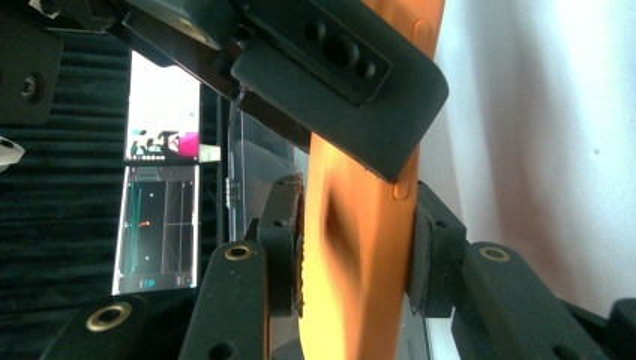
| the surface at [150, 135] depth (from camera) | 169 cm |
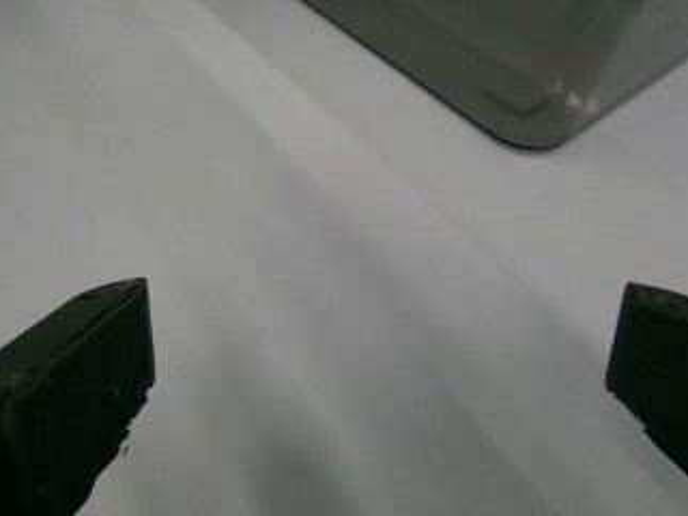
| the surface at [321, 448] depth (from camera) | 12 cm |
